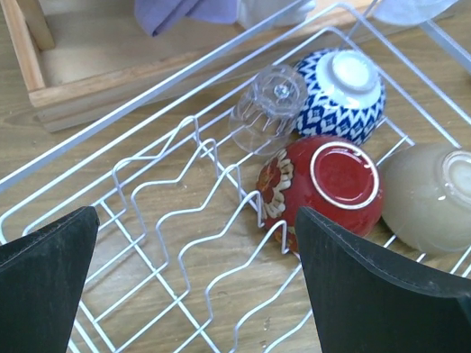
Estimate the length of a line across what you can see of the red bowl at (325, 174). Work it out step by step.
Physical span: about 9.9 cm
Edges: (262, 203), (378, 176)
Apparent span = sqrt((378 - 262)^2 + (203 - 176)^2) = 119 px
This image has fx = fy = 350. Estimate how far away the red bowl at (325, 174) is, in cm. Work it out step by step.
Depth = focal length * physical span / apparent span = 350 * 9.9 / 119 = 29.1 cm
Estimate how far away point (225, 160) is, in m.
0.369
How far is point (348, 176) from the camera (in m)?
0.285
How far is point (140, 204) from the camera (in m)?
0.340
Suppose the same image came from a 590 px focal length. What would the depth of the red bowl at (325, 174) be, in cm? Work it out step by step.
Depth = focal length * physical span / apparent span = 590 * 9.9 / 119 = 49.1 cm
